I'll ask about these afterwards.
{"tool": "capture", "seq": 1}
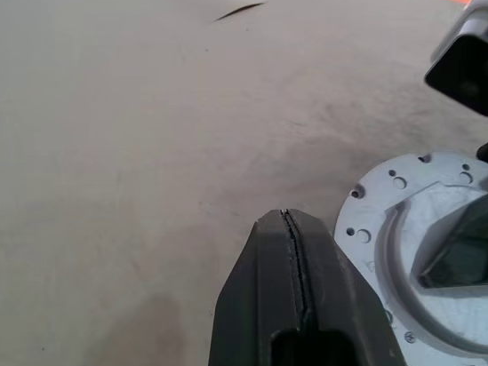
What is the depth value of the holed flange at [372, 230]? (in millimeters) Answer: 129
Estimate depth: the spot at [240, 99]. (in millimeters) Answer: 262
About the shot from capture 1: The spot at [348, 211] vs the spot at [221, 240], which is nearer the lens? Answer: spot at [348, 211]
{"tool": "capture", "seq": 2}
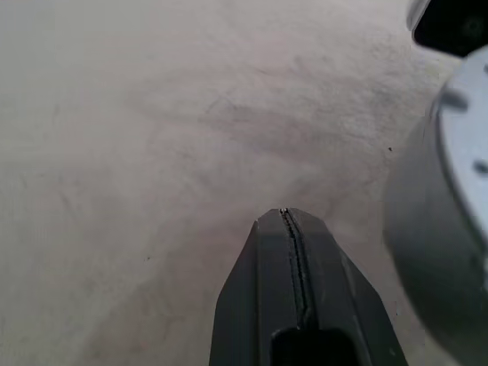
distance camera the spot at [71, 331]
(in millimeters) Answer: 108
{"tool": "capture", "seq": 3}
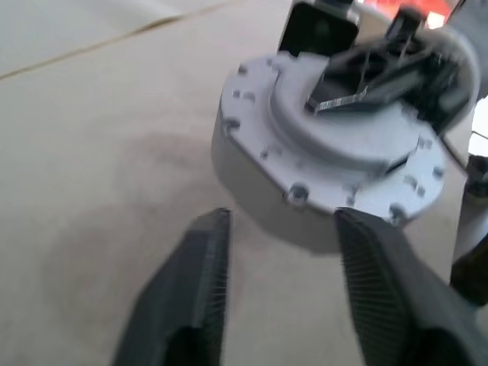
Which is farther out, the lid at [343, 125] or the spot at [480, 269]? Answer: spot at [480, 269]
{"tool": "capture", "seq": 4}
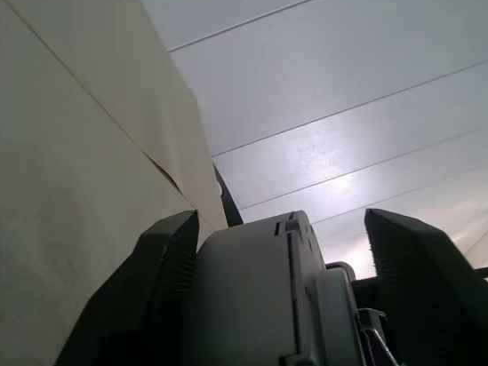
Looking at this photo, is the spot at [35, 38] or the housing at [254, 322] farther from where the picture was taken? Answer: spot at [35, 38]
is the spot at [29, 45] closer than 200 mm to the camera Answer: no
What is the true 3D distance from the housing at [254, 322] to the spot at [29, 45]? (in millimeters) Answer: 249
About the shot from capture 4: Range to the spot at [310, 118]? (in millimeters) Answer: 981
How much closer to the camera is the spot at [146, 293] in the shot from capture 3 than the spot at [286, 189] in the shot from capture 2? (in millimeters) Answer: 96
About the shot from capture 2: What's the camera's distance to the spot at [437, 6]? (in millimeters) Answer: 122
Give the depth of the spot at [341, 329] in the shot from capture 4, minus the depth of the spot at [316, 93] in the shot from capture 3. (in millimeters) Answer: -34
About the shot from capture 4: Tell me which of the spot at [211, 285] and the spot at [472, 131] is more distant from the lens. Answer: spot at [472, 131]
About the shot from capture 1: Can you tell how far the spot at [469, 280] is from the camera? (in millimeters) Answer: 106
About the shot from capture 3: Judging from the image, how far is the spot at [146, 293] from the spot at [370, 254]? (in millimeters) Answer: 45
